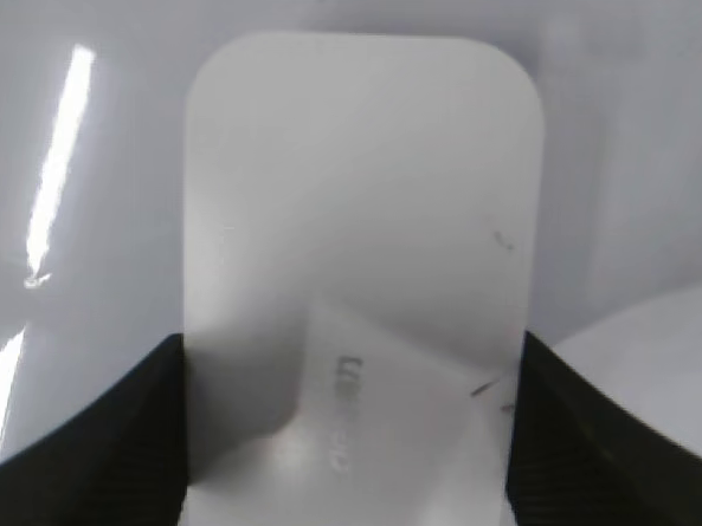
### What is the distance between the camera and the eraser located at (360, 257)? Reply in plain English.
In this image, the depth of the eraser located at (360, 257) is roughly 10 centimetres.

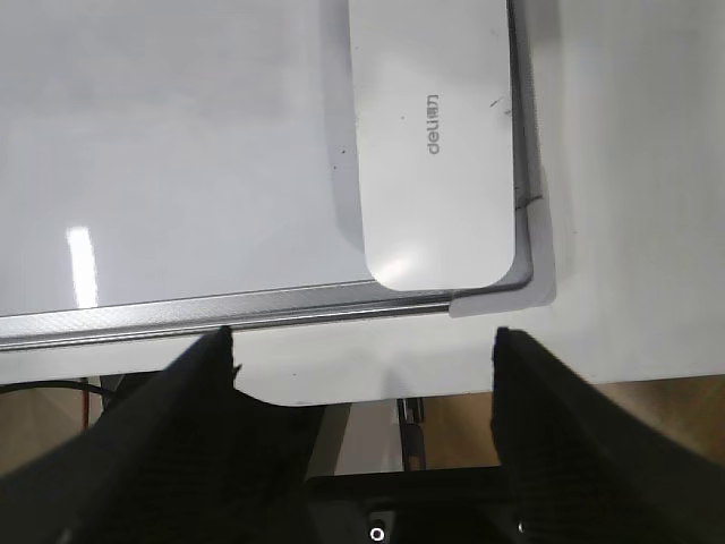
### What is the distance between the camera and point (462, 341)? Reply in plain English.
In this image, the depth of point (462, 341) is roughly 27 centimetres.

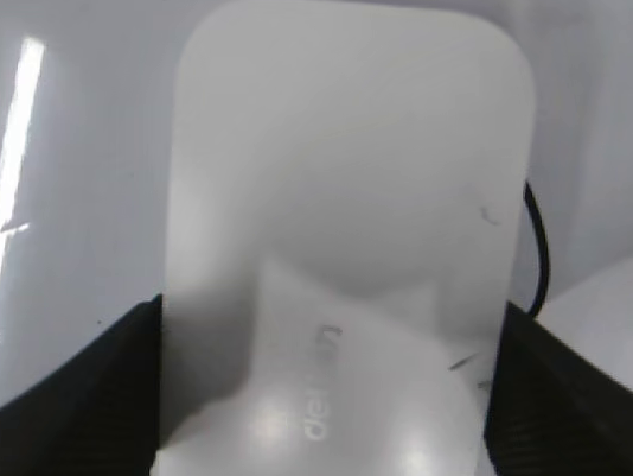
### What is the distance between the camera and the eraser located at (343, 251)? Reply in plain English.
In this image, the depth of the eraser located at (343, 251) is roughly 10 centimetres.

